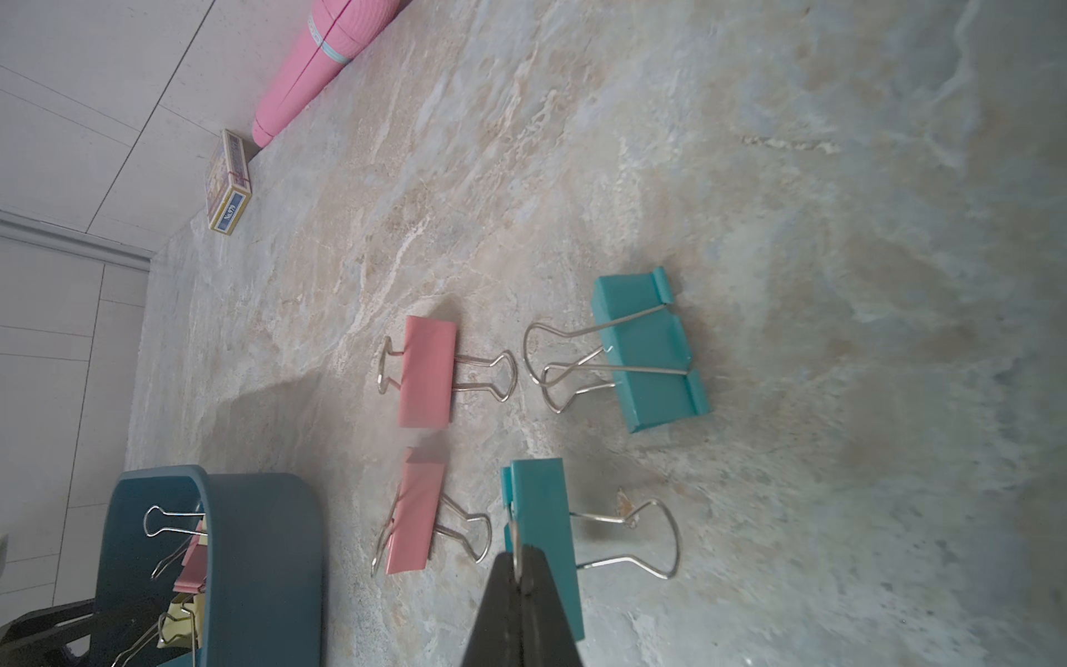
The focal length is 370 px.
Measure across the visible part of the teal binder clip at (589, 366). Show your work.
True span ≈ 6.3 cm
Opposite edges: (536, 384), (685, 334)
Apparent span = sqrt((685 - 536)^2 + (384 - 334)^2) = 157 px
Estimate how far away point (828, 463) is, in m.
0.107
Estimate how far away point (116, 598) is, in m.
0.310
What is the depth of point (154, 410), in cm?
50.7
